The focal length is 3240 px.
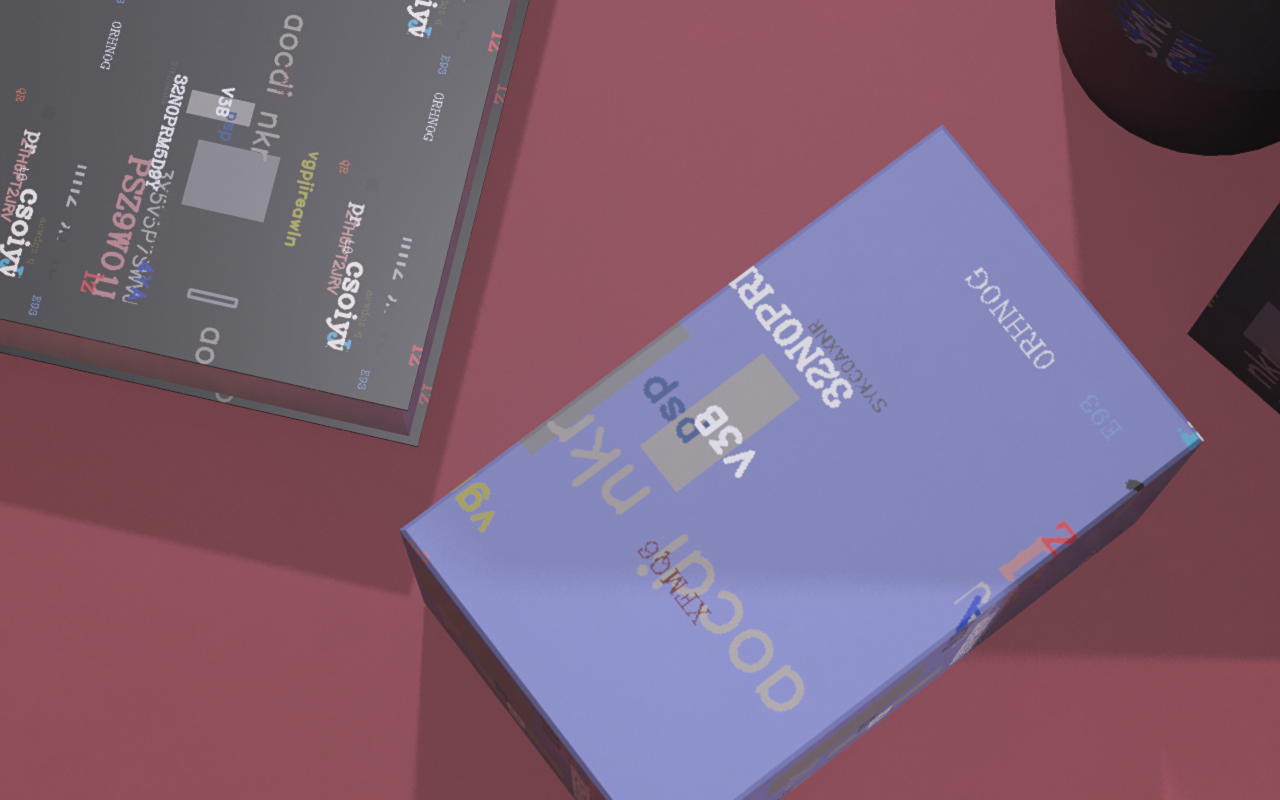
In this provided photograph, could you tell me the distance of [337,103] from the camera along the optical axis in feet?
1.956

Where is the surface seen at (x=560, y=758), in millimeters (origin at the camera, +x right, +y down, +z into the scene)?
(-14, 62, 558)

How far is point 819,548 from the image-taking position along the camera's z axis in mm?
535

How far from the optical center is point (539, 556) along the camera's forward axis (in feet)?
1.753

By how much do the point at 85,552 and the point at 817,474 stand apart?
15.2cm

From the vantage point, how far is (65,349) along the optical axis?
1.994 ft

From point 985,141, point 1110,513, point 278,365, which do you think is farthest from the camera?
point 985,141

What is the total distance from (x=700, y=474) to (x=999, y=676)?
0.317 feet

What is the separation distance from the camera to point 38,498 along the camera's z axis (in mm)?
611

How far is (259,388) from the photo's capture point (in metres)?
0.602

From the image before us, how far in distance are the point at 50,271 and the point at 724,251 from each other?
0.128m

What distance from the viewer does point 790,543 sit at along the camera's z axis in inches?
21.07

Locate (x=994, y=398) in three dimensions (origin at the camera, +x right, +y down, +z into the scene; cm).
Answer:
(5.9, 0.0, 54.1)

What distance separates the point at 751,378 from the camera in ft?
1.777

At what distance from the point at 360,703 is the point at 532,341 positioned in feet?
0.251

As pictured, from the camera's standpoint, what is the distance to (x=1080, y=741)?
0.602 metres

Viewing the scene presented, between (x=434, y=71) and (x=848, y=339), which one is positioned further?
(x=434, y=71)

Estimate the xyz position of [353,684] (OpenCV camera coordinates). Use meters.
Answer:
(-0.053, 0.053, 0.604)

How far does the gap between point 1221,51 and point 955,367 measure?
8.1cm

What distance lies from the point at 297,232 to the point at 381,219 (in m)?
0.015

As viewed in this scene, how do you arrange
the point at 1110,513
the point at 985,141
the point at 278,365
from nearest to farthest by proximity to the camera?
the point at 1110,513
the point at 278,365
the point at 985,141
